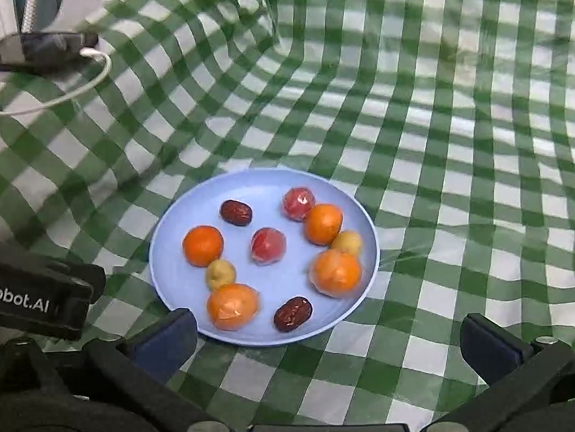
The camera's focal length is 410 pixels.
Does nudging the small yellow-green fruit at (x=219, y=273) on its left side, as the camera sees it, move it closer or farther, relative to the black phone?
Farther
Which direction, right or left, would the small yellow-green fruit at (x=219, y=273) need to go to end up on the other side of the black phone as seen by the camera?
Left
